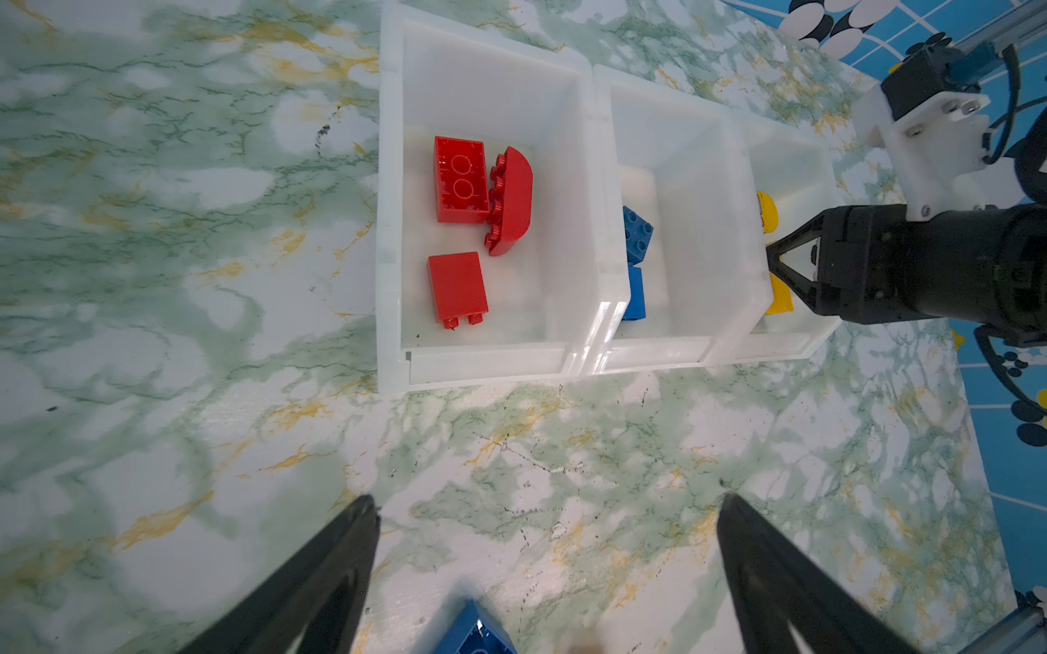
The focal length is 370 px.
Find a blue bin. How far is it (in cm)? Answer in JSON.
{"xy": [679, 169], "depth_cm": 30.4}
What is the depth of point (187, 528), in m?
0.177
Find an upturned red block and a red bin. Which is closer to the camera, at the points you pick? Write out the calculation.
Upturned red block: pixel (459, 180), depth ≈ 23.9 cm
Red bin: pixel (390, 226), depth ≈ 16.3 cm
Comparison: 16.3 < 23.9
Closer to the camera: red bin
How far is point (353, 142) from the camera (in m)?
0.239
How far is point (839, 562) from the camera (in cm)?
34.7
